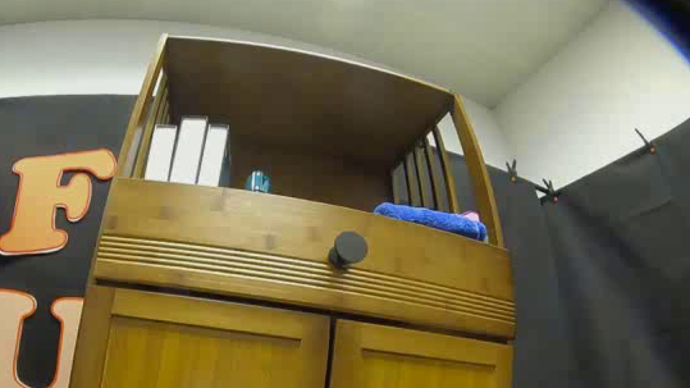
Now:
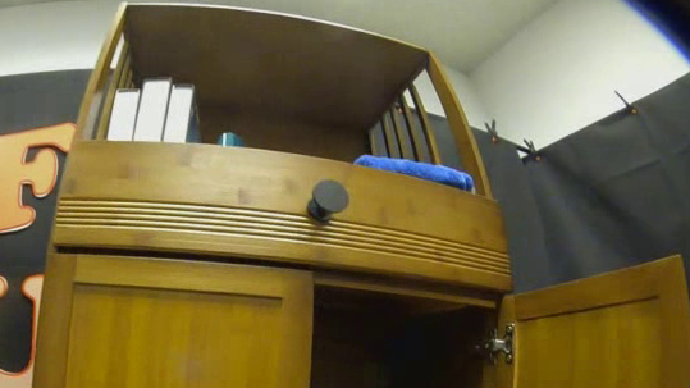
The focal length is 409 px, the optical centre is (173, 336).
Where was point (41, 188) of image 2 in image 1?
[75, 213]
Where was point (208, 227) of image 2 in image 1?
[236, 270]
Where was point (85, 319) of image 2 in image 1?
[119, 349]
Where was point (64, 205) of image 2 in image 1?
[105, 240]
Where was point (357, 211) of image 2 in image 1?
[375, 260]
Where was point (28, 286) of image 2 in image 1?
[57, 307]
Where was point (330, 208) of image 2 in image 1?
[350, 258]
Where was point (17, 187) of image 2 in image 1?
[51, 210]
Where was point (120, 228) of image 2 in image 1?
[156, 266]
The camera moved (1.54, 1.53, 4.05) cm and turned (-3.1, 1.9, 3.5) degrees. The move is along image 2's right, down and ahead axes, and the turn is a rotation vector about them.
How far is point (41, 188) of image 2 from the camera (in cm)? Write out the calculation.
In image 1: (75, 213)
Lens distortion: too large to triangulate
Estimated depth ≈ 85.7 cm
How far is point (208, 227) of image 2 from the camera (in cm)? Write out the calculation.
In image 1: (236, 270)
Lens distortion: too large to triangulate
Estimated depth ≈ 41.1 cm
